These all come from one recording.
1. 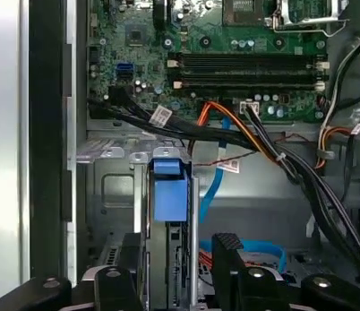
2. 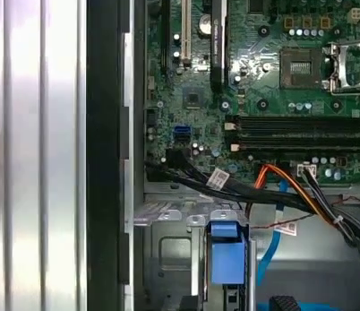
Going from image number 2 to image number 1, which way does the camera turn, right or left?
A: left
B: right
B
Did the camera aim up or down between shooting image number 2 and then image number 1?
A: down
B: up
A
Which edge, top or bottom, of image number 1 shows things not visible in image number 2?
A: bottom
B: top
A
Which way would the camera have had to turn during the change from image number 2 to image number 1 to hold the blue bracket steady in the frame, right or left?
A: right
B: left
B
